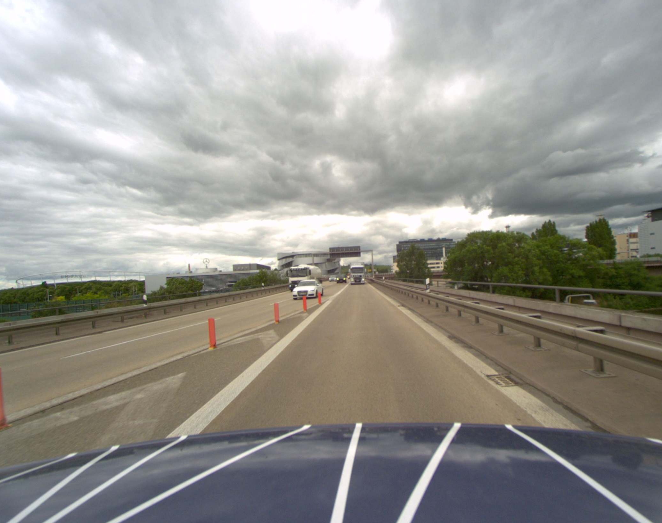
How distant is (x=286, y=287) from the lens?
135 feet

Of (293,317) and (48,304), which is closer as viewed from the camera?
(293,317)

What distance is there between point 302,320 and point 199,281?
236 ft

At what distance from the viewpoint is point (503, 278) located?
67.2m

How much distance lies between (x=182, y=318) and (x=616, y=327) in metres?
17.6

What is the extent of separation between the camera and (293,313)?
13.9m

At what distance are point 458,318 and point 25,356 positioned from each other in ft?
42.9

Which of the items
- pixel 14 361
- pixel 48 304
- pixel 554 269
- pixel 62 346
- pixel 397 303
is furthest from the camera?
pixel 554 269

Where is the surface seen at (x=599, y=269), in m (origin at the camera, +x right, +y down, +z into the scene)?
(67.53, 1.83, 66.73)

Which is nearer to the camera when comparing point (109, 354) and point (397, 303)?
point (109, 354)

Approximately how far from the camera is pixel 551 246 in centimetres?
7169

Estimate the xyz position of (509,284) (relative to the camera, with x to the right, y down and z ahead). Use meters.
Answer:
(43.01, 5.59, 65.72)

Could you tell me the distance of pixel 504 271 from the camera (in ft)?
205

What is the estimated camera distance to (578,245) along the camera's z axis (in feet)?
226

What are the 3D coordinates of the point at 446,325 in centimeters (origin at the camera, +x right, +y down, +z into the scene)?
(349, 191, 832)

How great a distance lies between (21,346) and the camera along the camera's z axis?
10988mm

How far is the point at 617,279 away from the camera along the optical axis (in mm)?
71610

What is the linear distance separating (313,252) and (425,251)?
92.3ft

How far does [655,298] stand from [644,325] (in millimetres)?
103004

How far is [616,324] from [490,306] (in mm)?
4572

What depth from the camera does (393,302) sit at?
647 inches

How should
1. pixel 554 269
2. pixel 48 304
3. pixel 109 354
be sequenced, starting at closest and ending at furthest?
1. pixel 109 354
2. pixel 48 304
3. pixel 554 269

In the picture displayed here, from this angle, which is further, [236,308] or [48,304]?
[48,304]
